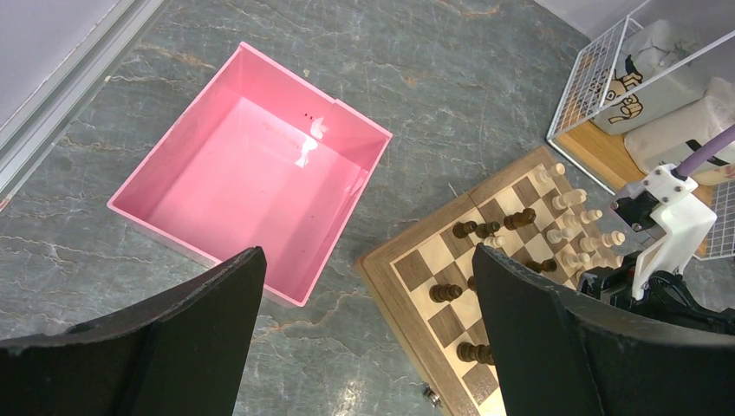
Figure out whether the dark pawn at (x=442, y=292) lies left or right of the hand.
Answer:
right
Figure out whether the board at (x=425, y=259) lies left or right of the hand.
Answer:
right
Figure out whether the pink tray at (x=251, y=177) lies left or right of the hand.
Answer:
left
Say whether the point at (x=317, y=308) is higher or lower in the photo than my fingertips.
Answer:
Lower.
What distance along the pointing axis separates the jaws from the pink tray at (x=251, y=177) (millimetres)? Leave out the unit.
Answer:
167
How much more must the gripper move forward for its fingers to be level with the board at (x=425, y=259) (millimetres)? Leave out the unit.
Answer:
115
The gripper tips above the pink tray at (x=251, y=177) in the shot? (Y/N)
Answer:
N.
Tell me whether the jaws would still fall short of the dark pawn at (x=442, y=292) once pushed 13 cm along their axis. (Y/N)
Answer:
N.
